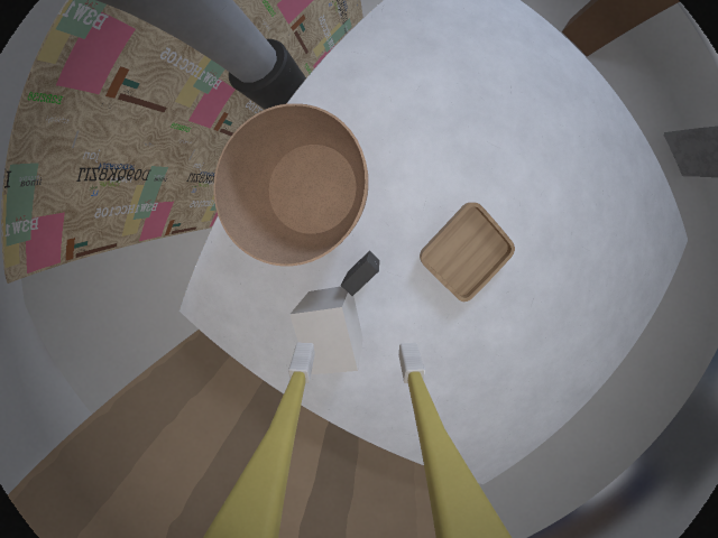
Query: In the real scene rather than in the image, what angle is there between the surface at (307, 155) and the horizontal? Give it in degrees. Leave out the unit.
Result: 0
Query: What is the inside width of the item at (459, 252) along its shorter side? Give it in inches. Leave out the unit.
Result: 3.1
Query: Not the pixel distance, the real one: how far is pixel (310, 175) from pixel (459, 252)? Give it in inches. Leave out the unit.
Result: 8.1
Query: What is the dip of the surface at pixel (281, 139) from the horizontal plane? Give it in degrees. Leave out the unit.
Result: 74
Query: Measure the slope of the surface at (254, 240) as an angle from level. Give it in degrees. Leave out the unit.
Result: 86
